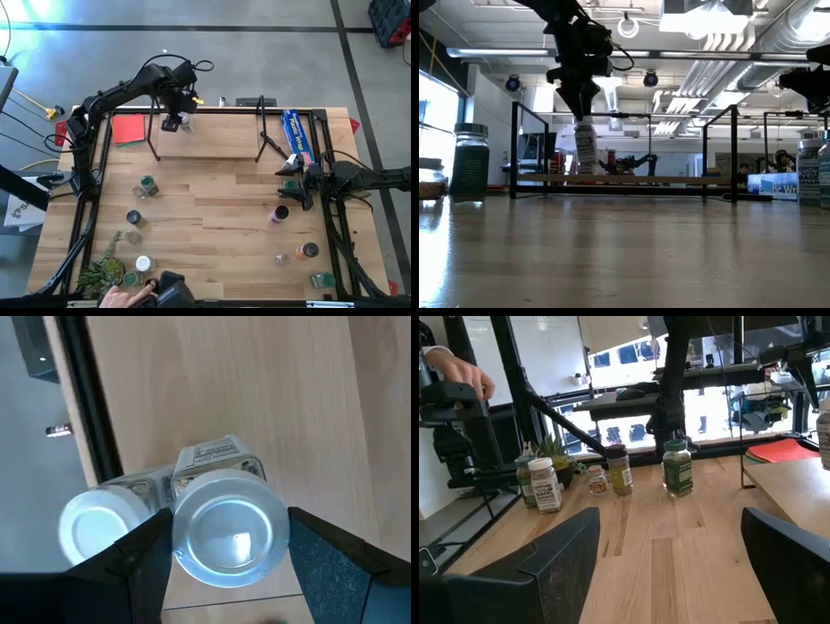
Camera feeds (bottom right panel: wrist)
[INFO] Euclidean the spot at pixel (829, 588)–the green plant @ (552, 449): 0.68 meters
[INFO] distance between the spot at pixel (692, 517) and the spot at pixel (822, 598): 0.42 meters
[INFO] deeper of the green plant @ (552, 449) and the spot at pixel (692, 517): the green plant @ (552, 449)
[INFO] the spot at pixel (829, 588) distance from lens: 0.06 meters
